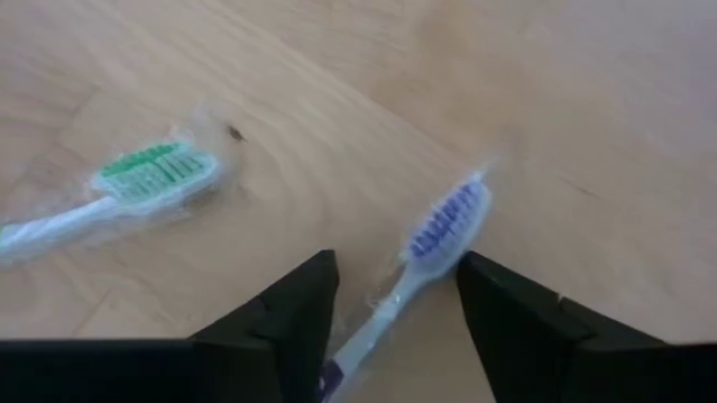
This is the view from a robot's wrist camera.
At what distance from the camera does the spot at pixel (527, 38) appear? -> about 11.3 centimetres
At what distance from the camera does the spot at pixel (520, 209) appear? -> about 10.7 centimetres
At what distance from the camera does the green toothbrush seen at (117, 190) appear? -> about 9.3 centimetres
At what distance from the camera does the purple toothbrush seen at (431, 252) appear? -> about 9.6 centimetres
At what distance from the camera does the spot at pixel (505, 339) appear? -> about 7.7 centimetres
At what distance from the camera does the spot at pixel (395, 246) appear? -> about 10.4 centimetres
